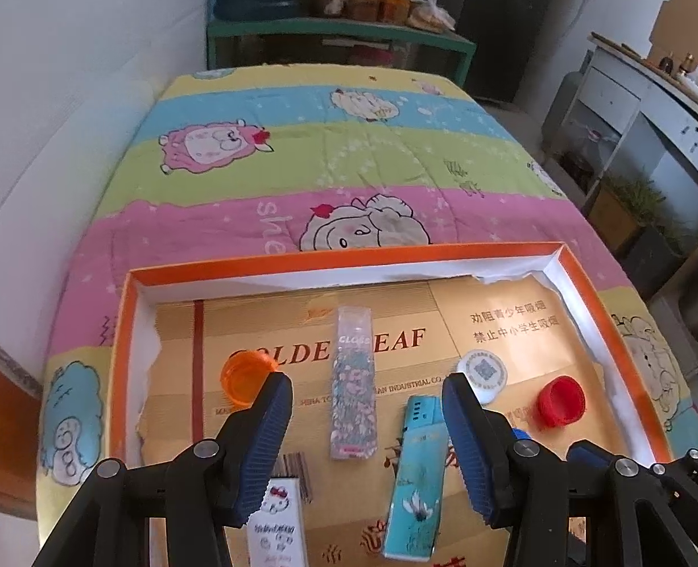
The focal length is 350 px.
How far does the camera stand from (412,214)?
0.277 m

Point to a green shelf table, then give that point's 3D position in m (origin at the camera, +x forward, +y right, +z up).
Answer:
(345, 29), at (0.811, -0.023, 0.725)

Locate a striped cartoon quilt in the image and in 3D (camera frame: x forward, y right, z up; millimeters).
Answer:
(319, 150), at (326, -29, 130)

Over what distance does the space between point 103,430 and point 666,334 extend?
1.447m

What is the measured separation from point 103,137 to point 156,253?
0.601 ft

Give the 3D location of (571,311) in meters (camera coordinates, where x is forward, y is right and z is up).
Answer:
(0.228, 0.169, -0.021)

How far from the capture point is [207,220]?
0.815 feet

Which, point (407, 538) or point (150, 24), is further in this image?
point (150, 24)

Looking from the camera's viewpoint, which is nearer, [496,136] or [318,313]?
[318,313]

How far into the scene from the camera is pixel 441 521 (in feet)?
0.452

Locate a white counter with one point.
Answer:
(678, 127)

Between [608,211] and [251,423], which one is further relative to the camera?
[608,211]

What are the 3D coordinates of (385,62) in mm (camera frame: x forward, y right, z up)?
(1471, 166, 1083)

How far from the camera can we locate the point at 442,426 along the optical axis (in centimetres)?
15.5

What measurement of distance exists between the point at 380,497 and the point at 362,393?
53 mm

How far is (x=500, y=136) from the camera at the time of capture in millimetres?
425

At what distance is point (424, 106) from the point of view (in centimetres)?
44.5

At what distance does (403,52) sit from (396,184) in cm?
195.4

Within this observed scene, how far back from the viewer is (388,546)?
12.1 centimetres

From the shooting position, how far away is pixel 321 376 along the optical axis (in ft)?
0.593
